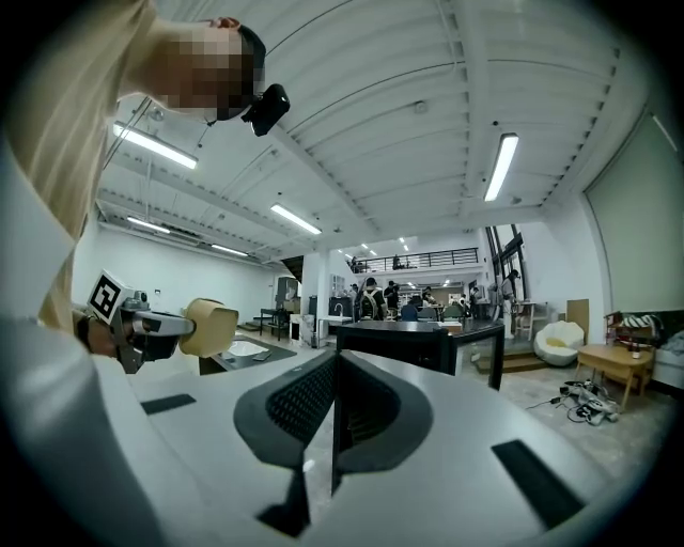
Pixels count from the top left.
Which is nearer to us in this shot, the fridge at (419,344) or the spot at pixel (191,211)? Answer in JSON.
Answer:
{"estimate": "fridge at (419,344)"}
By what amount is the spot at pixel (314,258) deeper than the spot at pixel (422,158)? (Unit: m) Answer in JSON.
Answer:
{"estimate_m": 3.6}
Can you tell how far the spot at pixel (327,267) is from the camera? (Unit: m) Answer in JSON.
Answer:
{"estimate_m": 5.2}
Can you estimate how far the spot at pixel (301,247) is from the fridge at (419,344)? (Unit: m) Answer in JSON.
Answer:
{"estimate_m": 5.4}
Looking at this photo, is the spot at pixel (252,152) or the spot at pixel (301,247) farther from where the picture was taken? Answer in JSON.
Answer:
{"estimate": "spot at pixel (301,247)"}
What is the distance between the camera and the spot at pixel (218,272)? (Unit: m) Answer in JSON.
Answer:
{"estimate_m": 5.5}
